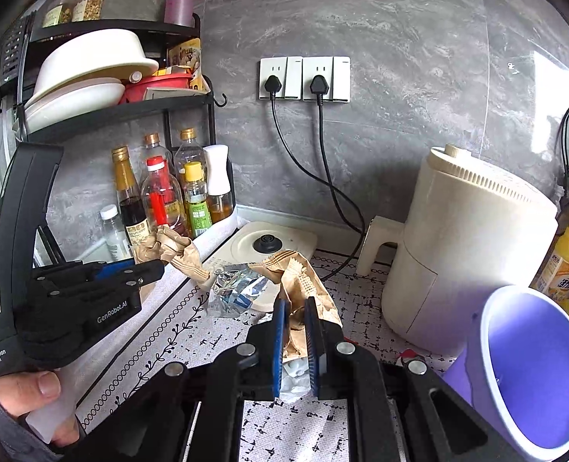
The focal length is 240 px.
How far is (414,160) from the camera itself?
0.365m

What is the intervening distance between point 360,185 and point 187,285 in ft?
1.231

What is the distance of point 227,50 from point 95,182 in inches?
15.71

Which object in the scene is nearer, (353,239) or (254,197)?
(353,239)

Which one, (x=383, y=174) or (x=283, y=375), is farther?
(x=383, y=174)

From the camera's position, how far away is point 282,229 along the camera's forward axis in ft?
1.688

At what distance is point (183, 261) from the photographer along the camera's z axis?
181mm

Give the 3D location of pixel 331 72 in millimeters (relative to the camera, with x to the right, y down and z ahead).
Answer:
(79, -281, 342)

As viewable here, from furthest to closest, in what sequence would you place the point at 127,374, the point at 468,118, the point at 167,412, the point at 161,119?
the point at 161,119
the point at 468,118
the point at 127,374
the point at 167,412

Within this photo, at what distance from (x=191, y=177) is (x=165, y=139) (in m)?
0.222

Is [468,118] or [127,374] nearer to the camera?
[127,374]

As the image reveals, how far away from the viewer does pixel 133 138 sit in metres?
0.447

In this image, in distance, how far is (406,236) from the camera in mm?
274

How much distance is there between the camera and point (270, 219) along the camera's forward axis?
1.760 ft

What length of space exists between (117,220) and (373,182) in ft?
1.707

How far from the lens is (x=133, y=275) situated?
0.430ft

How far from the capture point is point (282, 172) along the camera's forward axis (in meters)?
0.485

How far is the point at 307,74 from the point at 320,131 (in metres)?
0.113

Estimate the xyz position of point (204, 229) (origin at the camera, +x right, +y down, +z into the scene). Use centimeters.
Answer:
(-16.9, -0.5, 47.8)

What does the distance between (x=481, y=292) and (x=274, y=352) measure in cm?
24.7

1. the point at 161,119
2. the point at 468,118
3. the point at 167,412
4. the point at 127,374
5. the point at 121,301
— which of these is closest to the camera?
the point at 167,412

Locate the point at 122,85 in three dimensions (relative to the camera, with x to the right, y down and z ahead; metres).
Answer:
(-0.243, -0.221, 0.238)

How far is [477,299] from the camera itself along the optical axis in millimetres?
191
